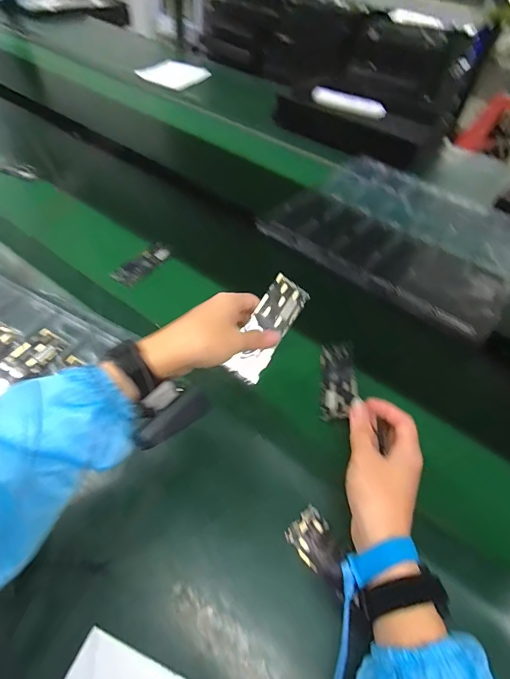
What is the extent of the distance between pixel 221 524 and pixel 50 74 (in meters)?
1.626

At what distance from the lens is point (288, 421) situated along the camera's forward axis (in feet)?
1.559

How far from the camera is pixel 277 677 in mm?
328

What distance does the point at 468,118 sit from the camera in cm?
229.2

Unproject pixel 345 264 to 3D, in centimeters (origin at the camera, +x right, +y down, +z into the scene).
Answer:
(15.5, -13.0, 67.0)

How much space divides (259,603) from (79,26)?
220.0 cm

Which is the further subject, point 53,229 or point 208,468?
point 53,229

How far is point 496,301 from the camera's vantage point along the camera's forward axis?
0.617 metres

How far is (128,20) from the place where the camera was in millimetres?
1848

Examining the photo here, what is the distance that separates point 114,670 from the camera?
0.327 meters

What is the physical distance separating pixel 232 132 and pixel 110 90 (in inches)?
18.49

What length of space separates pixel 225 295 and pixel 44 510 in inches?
9.71

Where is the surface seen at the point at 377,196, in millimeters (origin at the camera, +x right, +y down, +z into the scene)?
(264, -309, 840)

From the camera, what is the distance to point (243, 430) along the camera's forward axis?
46.9 centimetres

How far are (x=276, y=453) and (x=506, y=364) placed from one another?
453mm

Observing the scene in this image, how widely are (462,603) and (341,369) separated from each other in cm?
27.6

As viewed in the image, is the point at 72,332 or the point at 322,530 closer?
the point at 322,530

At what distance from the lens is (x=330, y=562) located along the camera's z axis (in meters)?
0.383

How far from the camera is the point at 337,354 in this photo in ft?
1.812

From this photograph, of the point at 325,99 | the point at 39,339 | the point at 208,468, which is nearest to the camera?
the point at 208,468

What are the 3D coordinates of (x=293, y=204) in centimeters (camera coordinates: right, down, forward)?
(7.6, -26.7, 76.7)

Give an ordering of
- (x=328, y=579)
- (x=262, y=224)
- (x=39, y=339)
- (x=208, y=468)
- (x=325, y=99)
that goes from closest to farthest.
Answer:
(x=328, y=579), (x=208, y=468), (x=39, y=339), (x=262, y=224), (x=325, y=99)

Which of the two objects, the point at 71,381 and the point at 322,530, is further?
the point at 322,530
